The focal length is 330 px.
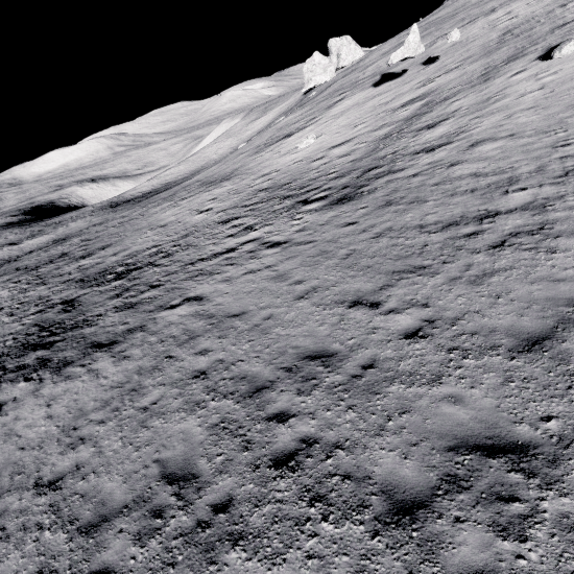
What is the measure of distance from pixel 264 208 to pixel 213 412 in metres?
15.8

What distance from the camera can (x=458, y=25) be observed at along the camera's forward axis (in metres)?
40.0

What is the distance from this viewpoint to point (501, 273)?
8.68 meters

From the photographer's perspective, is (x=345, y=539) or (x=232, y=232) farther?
(x=232, y=232)

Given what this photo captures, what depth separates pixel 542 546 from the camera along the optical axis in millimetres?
4069

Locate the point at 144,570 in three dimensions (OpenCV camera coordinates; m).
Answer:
(-2.37, 4.71, 5.21)

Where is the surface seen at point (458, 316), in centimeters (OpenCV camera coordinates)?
(396, 71, 793)

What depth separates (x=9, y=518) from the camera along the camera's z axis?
6972mm

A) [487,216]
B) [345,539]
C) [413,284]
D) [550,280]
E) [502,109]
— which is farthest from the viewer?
[502,109]

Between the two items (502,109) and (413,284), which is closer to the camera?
(413,284)

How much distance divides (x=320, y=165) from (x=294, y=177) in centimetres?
200

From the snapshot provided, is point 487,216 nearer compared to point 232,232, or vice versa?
point 487,216

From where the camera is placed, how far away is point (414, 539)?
4.51m

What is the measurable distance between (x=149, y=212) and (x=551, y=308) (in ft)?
126

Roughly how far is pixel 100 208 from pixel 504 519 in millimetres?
80610

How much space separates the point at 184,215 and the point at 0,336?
16070 millimetres

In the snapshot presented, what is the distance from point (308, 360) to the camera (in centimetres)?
839

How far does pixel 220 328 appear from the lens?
11.2 metres

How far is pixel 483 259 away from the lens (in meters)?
9.45

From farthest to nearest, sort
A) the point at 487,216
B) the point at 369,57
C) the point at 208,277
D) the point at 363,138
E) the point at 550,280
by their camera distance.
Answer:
the point at 369,57
the point at 363,138
the point at 208,277
the point at 487,216
the point at 550,280

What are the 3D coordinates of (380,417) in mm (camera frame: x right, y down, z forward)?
(1754, 2492, 6314)

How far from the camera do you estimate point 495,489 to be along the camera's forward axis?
4.73 metres

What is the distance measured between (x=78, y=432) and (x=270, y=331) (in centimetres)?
608
